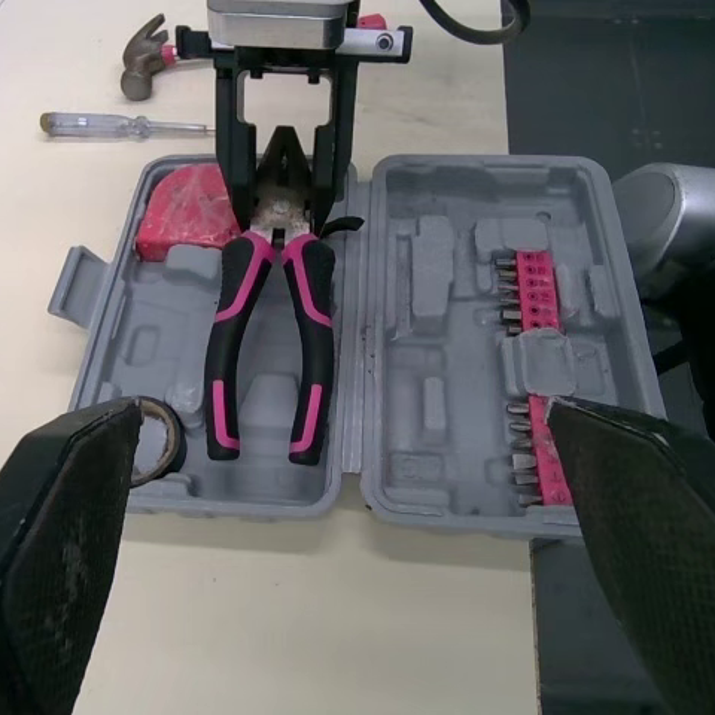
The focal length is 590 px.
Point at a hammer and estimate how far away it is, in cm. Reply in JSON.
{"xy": [148, 57], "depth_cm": 39.8}
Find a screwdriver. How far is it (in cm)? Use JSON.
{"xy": [122, 125], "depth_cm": 37.5}
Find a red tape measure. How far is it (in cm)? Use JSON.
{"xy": [191, 209], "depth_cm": 30.8}
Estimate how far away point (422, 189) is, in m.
0.316
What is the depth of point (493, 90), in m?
0.367
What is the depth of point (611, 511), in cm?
8.1
